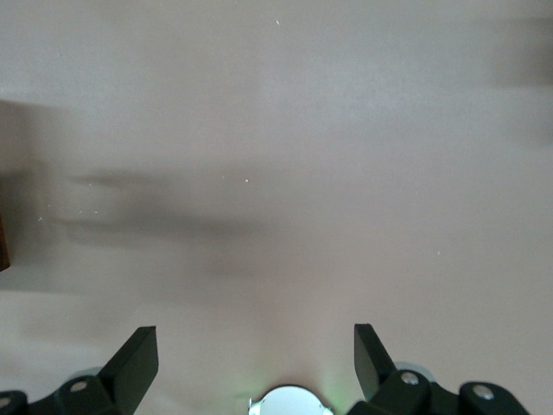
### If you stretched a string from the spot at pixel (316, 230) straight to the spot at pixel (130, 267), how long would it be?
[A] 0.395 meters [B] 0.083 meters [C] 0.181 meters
A

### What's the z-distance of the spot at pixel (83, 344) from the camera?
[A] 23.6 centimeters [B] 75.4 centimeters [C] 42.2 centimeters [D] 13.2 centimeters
B

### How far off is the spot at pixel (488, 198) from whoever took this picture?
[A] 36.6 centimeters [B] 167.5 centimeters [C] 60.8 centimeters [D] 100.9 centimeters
C

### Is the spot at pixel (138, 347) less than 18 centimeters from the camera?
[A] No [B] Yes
B

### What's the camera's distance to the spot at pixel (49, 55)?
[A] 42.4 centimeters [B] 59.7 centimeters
B

